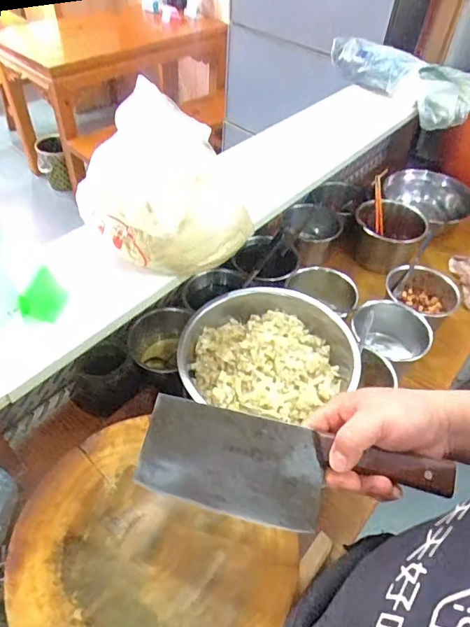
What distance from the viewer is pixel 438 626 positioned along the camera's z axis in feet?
0.688

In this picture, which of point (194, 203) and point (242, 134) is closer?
point (194, 203)

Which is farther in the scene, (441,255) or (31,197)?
(31,197)

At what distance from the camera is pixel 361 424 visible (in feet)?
1.285

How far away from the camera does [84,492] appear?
1.699ft

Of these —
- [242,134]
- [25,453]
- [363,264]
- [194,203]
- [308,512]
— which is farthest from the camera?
[242,134]

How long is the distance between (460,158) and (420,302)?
0.431 metres

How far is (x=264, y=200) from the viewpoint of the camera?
145.0 cm

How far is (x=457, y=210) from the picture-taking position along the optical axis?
1146mm

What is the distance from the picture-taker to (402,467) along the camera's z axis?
0.391 metres

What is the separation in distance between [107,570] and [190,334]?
311mm

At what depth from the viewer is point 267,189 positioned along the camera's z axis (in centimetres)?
140.1

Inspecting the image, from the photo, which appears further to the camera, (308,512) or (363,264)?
(363,264)

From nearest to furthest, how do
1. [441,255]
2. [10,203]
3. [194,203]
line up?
[194,203] < [441,255] < [10,203]

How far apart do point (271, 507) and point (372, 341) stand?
499mm

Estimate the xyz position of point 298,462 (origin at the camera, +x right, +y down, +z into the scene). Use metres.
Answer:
(0.059, 0.138, 0.420)

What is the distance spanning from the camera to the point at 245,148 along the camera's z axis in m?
1.145

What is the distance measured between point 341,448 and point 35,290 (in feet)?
1.268

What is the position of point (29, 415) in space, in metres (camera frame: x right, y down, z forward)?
(-0.307, 0.152, 0.677)

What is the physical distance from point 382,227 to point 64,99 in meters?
1.516

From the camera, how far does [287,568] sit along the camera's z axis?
0.474 metres

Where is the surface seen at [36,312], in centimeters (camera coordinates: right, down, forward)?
(-23.6, -0.1, 53.8)

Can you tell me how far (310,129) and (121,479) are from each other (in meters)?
0.915
